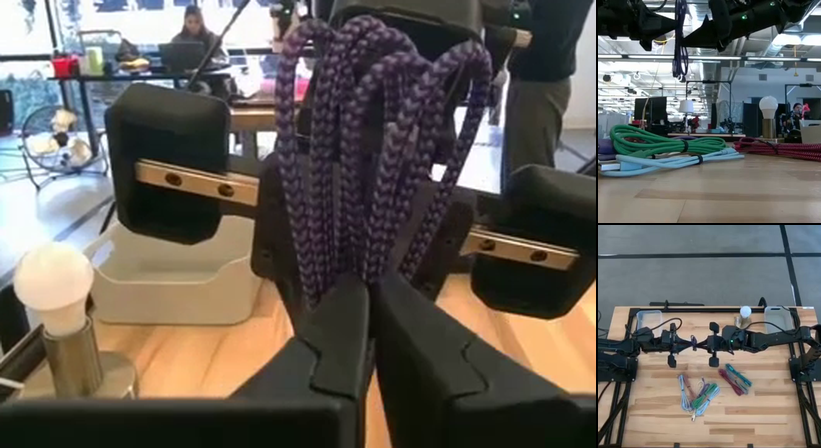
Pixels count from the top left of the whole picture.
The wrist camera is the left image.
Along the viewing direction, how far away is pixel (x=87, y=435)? ~0.037 metres
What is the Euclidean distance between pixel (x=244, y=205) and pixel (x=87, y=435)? ~0.165 metres
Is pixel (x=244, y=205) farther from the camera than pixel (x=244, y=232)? No
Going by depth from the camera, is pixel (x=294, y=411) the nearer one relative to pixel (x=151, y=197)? Yes
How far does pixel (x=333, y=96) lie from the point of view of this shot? ~0.108 metres
